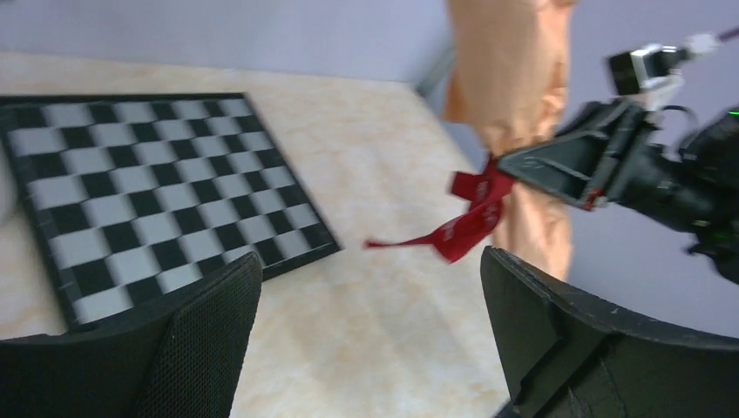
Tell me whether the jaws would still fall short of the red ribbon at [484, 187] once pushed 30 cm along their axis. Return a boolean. False
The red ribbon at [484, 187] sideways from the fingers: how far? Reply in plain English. Should be 9.8 cm to the right.
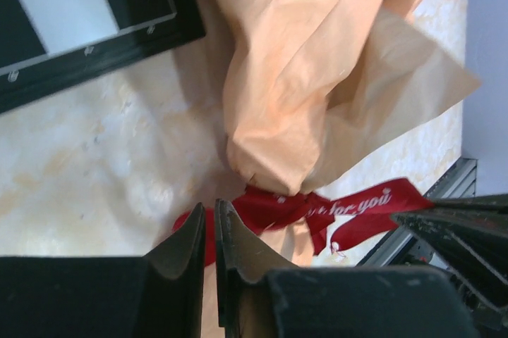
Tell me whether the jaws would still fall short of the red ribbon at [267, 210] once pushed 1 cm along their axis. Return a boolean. True
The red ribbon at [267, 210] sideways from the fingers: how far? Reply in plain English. Should be 3.3 cm to the right.
